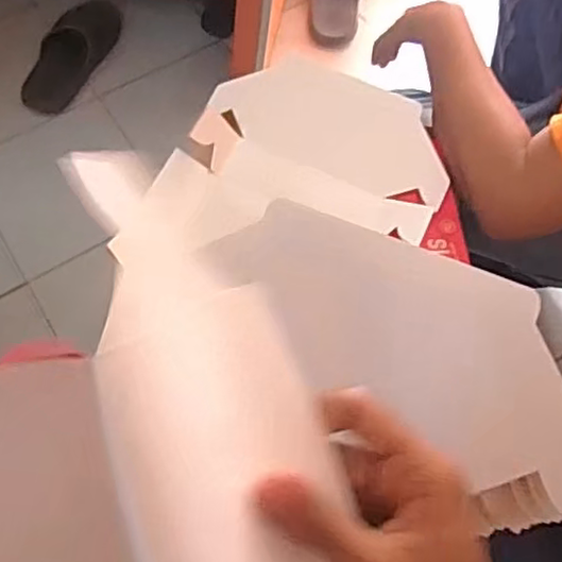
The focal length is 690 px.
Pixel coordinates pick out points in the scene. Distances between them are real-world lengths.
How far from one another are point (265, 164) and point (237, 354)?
0.503m

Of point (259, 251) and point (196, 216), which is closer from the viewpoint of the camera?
point (259, 251)

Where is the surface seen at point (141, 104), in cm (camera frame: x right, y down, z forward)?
(-27.7, -34.6, 130.4)

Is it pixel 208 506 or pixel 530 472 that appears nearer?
pixel 208 506

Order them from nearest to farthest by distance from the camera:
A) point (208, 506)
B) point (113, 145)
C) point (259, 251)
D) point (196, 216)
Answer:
point (208, 506)
point (259, 251)
point (196, 216)
point (113, 145)

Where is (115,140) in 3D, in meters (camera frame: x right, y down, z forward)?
(-0.323, -0.271, 1.282)

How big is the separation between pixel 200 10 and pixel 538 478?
3.726 ft

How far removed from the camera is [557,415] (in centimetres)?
42.7

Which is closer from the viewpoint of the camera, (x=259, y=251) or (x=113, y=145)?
(x=259, y=251)

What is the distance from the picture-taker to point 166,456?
0.227 m

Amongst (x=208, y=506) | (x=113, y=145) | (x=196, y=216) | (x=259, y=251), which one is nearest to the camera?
(x=208, y=506)

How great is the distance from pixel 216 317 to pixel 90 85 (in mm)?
1120

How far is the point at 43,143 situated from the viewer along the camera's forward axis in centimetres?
124.7

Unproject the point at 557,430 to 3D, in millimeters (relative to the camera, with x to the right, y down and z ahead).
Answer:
(157, 85, 428)

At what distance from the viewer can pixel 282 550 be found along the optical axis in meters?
0.267

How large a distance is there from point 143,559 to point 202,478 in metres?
0.035

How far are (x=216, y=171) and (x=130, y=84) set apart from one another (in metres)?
0.637

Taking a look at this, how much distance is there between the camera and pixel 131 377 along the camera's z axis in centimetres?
21.1

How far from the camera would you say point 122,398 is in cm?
20.9

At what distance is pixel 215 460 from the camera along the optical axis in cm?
25.1

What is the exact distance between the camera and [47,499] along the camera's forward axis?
0.254m

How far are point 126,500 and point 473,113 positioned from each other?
2.185ft

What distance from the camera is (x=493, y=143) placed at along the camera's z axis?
2.502ft
